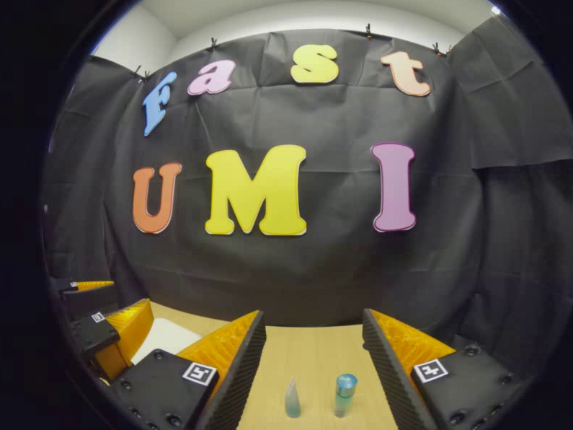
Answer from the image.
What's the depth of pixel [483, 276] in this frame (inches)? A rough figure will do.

25 inches.

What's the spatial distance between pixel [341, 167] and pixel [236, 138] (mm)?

399 millimetres.

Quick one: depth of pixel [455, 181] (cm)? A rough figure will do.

69 centimetres.

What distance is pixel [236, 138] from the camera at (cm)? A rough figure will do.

78 centimetres.

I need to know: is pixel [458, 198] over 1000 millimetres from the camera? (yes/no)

No.

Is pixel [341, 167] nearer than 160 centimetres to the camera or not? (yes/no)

Yes.

